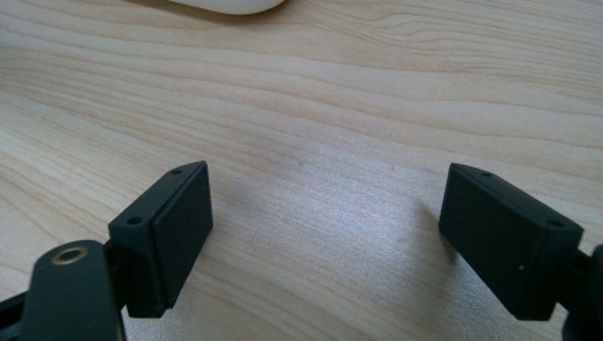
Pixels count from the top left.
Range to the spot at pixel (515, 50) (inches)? Approximately 6.1 in.
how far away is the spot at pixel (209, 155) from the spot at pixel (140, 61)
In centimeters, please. Approximately 6.9 cm.
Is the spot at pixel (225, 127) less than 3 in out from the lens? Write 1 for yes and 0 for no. 0
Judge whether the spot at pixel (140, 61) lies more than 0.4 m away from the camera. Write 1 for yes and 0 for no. 0
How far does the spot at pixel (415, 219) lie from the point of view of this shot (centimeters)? Approximately 11.4 cm.
